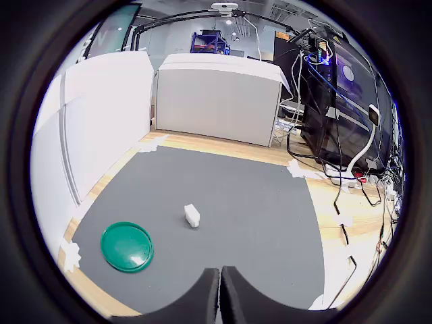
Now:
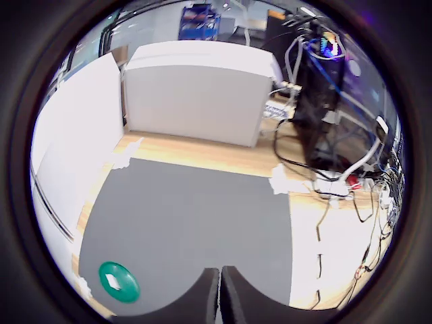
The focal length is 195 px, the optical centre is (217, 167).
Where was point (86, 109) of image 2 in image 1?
[123, 88]
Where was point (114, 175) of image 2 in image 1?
[139, 157]
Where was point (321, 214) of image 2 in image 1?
[336, 194]
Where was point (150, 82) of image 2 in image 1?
[181, 82]
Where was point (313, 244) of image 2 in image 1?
[334, 216]
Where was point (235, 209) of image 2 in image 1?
[259, 185]
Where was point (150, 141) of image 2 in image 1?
[176, 137]
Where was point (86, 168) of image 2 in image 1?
[111, 143]
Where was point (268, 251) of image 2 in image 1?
[294, 217]
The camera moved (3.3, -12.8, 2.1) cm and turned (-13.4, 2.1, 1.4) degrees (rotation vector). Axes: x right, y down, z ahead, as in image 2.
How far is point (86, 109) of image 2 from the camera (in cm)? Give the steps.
Same point in image 1: (123, 88)
Lens distortion: too large to triangulate
Depth ~ 25.5 cm
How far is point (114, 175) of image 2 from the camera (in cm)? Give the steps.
Same point in image 1: (139, 157)
Lens distortion: too large to triangulate
Depth ~ 36.2 cm
